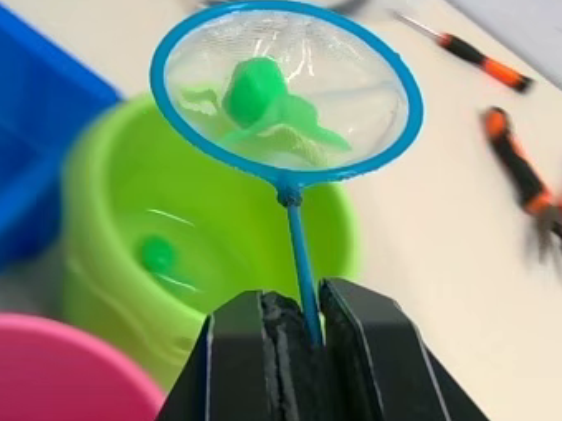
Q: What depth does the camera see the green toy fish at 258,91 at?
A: About 181 mm
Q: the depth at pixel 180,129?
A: About 168 mm
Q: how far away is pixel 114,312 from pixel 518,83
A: About 455 mm
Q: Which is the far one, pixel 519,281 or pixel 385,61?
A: Pixel 519,281
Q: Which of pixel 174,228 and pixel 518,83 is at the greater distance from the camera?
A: Pixel 518,83
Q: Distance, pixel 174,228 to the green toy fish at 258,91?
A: About 120 mm
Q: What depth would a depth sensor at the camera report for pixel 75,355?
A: About 181 mm
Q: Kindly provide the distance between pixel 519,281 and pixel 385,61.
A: About 271 mm
